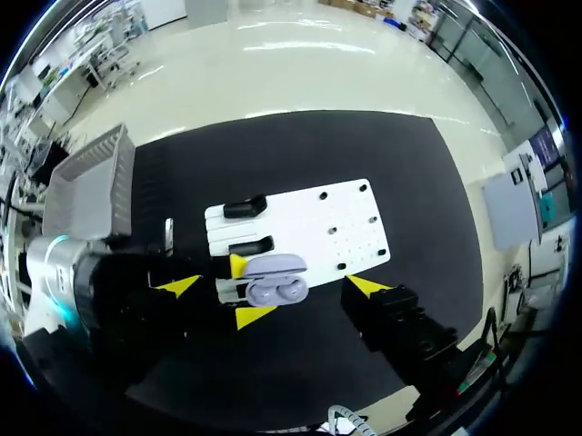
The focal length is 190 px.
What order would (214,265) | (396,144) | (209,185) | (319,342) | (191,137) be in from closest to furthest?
(214,265) < (319,342) < (209,185) < (191,137) < (396,144)

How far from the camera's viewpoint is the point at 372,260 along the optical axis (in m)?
0.295

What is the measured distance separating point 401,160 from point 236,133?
36.4cm

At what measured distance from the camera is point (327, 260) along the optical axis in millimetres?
292

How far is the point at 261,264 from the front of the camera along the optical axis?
0.138 metres

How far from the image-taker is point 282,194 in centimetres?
31.7

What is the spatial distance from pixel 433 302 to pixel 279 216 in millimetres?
379

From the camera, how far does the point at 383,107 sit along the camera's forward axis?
425mm

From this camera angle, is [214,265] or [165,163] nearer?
[214,265]

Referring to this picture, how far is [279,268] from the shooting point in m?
0.137

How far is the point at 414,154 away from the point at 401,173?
8.9cm

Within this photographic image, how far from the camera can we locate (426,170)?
0.365 metres

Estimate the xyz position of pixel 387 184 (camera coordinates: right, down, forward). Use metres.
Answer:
(0.217, -0.055, 0.343)

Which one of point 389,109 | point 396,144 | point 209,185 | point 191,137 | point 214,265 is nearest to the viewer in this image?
point 214,265

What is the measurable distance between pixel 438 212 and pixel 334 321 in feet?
1.116

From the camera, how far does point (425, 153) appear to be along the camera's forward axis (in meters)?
0.381

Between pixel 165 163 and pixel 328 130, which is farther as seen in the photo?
pixel 328 130

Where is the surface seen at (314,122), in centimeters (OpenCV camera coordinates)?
(7.2, -19.1, 37.3)

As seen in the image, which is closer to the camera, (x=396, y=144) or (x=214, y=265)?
(x=214, y=265)

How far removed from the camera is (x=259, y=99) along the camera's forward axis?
38.1 centimetres

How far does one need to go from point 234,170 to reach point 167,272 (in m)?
0.226

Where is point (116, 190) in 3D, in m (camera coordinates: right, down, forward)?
(-0.296, -0.040, 0.254)

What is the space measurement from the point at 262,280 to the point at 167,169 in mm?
307
